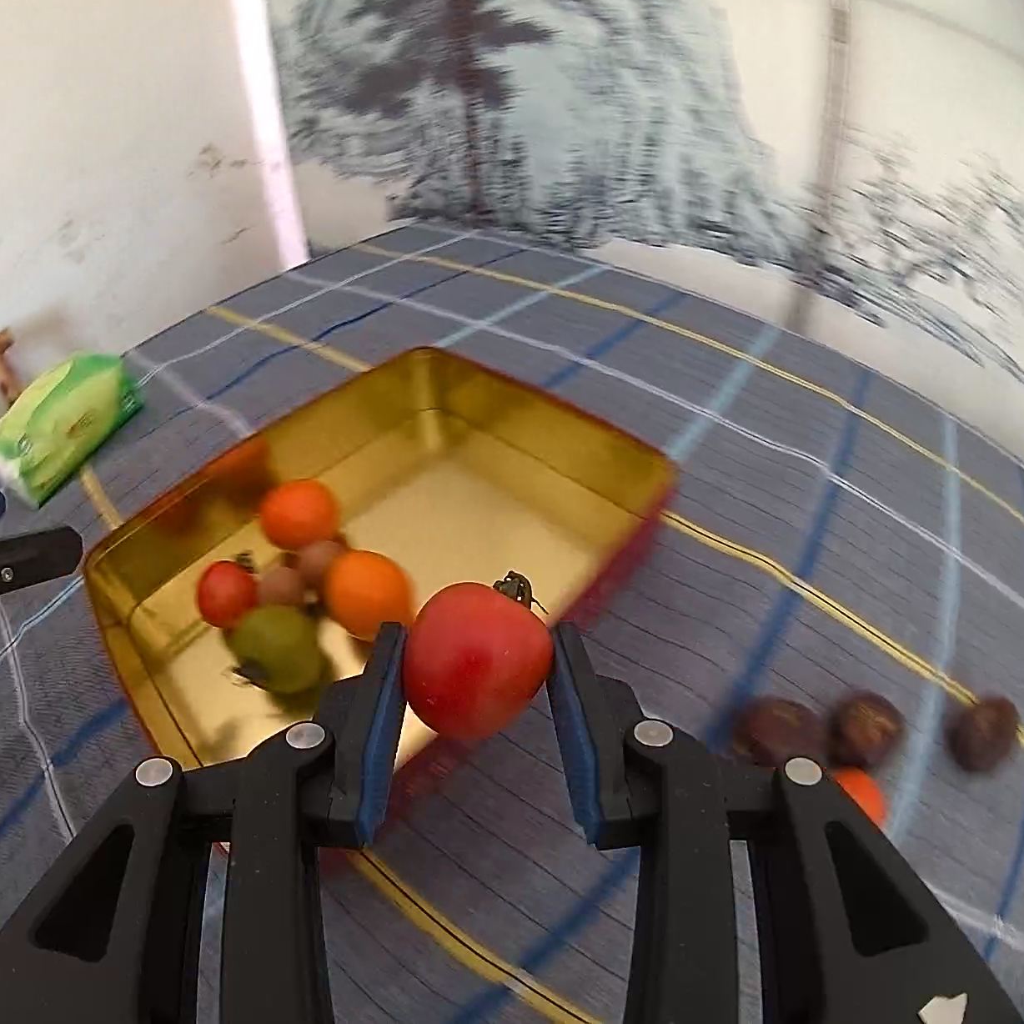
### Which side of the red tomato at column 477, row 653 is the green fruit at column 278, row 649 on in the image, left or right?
left

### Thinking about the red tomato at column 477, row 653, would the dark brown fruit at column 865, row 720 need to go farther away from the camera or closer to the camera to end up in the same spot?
closer

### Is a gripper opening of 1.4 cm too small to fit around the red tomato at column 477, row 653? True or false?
true

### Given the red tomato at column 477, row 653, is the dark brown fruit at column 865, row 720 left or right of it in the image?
right

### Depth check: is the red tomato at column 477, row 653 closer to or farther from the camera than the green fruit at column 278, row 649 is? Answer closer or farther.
closer

